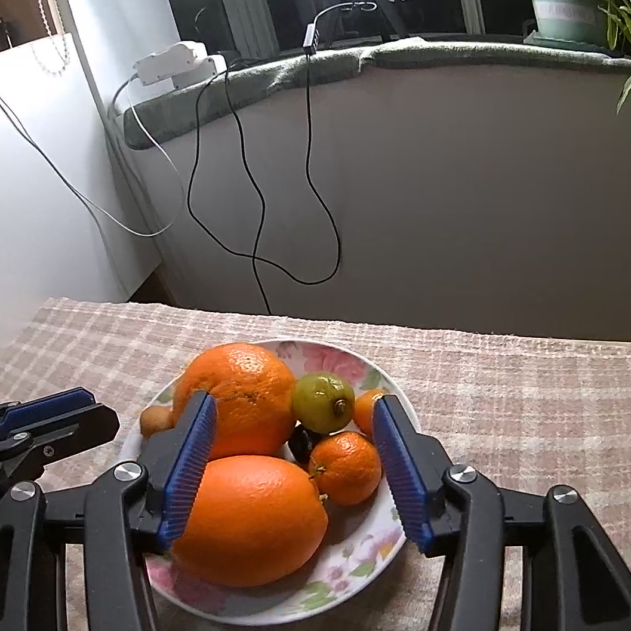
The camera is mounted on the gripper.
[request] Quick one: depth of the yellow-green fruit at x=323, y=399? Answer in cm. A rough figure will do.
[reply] 18 cm
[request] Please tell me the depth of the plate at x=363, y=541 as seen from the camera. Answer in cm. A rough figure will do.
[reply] 15 cm
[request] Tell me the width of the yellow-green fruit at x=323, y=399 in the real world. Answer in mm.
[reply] 31 mm
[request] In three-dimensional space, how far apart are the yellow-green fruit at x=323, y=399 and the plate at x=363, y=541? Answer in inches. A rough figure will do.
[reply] 3 in
